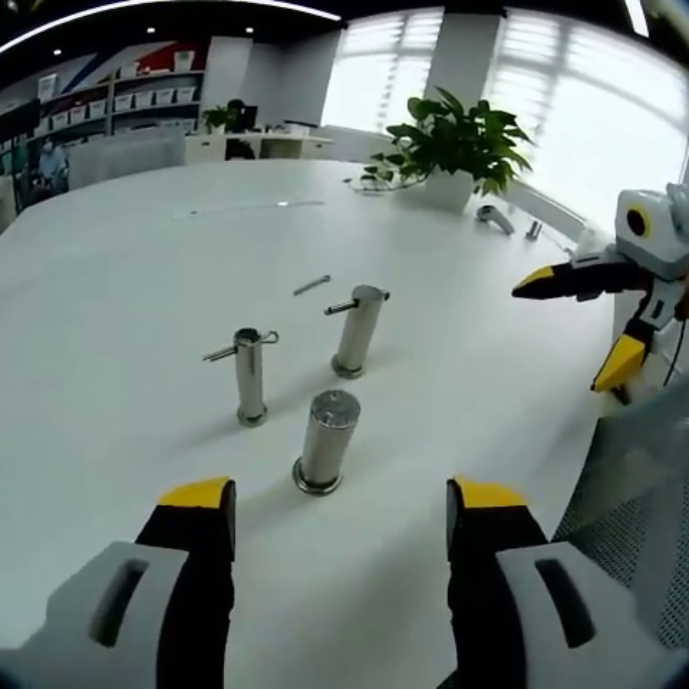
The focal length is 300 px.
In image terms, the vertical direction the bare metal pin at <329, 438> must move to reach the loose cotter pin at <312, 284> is up.
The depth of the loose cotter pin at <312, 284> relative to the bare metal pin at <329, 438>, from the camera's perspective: farther.
